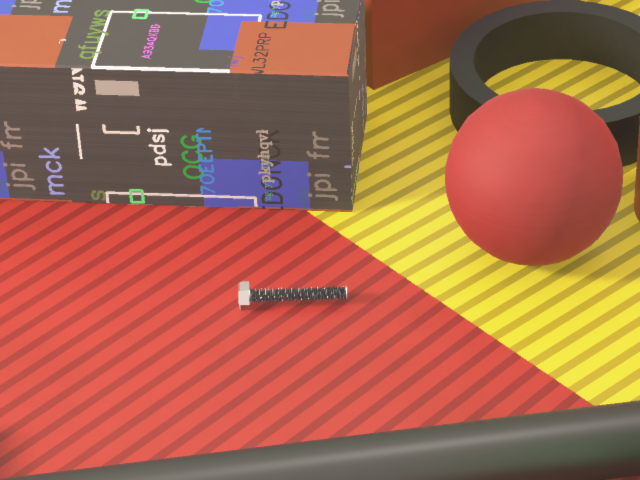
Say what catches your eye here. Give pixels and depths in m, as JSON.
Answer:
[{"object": "ball", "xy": [534, 177], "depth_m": 0.771}]

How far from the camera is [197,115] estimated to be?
0.824 metres

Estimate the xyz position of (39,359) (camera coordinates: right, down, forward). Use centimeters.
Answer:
(-10.2, 4.4, 78.2)

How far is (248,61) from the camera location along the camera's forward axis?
0.815 m

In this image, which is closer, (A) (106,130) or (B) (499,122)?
(B) (499,122)

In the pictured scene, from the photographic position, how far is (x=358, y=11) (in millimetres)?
842

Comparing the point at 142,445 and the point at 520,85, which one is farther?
the point at 520,85

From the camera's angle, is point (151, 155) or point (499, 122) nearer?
point (499, 122)

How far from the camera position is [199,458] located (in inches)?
27.57

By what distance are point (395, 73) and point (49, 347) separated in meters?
0.216

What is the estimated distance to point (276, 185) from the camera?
2.759ft

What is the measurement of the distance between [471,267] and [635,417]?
12.6 centimetres

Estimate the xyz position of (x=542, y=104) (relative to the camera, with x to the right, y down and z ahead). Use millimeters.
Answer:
(81, -50, 783)

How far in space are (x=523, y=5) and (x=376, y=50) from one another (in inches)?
2.72

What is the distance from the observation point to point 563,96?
792 millimetres

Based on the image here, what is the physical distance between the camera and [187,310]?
80.1 cm

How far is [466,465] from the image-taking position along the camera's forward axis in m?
0.701
